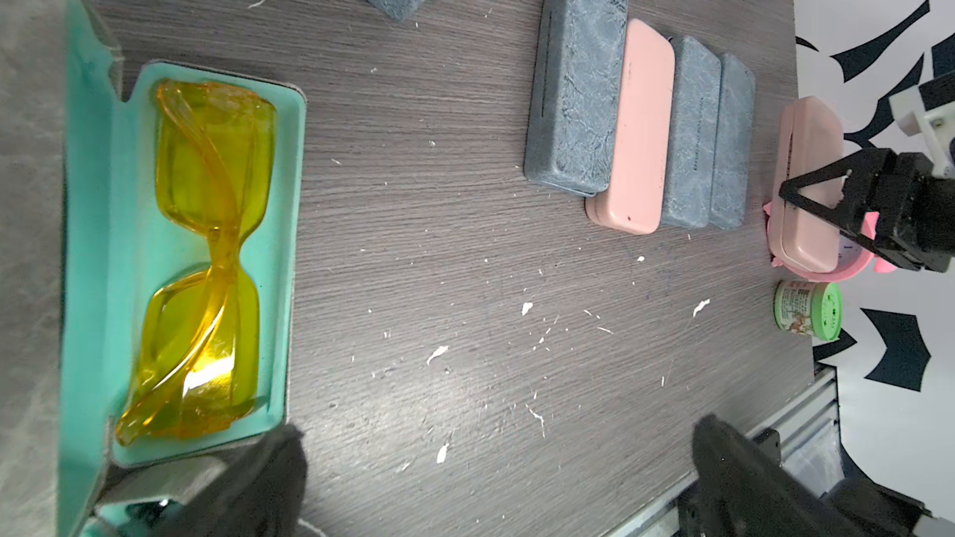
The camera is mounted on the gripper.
Question: Going 10cm along the direction the fingers point: short of the pink case at column 625, row 208 still? Yes or no?
Answer: yes

Question: In the photo, does the pink case at column 625, row 208 appear to the left of the hand? Yes or no?
Answer: no

